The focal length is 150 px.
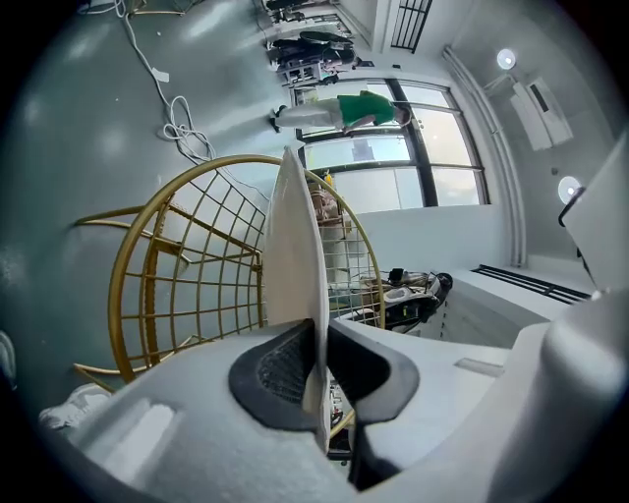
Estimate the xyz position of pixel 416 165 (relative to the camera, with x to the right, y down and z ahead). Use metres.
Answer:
(1.944, -1.631, 2.371)

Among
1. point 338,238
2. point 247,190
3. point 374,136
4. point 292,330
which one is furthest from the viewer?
point 374,136

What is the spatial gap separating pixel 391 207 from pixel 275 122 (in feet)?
7.552

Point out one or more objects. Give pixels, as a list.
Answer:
- gold wire chair (129,286)
- thin cushion (293,256)

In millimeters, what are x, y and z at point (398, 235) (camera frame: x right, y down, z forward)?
(1343, -224, 2260)

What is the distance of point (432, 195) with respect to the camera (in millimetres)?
2356

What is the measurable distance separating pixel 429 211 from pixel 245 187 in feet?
8.970

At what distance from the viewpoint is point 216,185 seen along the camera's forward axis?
0.673 m

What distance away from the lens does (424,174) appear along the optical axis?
7.696 feet

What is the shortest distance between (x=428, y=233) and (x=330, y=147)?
2.384 meters

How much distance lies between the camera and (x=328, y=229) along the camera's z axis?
2.032m

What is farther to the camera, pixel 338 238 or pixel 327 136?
pixel 327 136

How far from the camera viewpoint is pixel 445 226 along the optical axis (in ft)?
6.999

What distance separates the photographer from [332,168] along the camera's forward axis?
2.528 metres

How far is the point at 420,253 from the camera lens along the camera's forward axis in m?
2.234

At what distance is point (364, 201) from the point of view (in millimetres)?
2585

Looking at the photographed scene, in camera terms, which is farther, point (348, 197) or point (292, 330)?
point (348, 197)

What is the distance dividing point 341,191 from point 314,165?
728 millimetres
